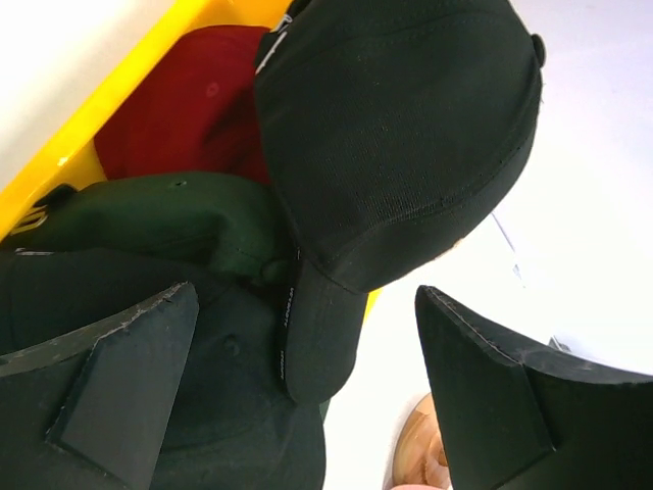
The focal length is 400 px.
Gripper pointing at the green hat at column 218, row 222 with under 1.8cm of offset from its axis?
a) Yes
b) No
b
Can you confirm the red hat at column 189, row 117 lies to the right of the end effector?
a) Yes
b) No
b
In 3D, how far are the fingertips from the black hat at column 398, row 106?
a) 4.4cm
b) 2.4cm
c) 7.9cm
c
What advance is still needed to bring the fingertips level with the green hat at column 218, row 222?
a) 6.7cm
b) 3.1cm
b
